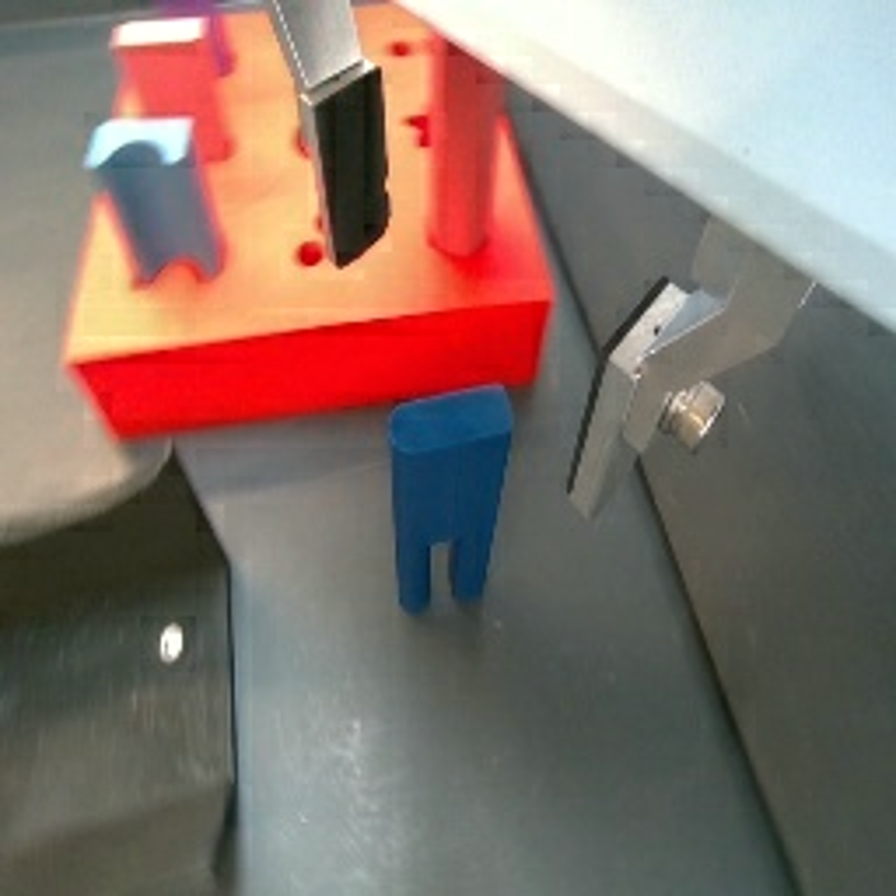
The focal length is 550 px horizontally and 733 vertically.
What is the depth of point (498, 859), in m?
0.210
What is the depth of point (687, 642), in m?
0.248
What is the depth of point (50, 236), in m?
0.348
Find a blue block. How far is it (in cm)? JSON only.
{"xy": [449, 453], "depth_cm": 17.2}
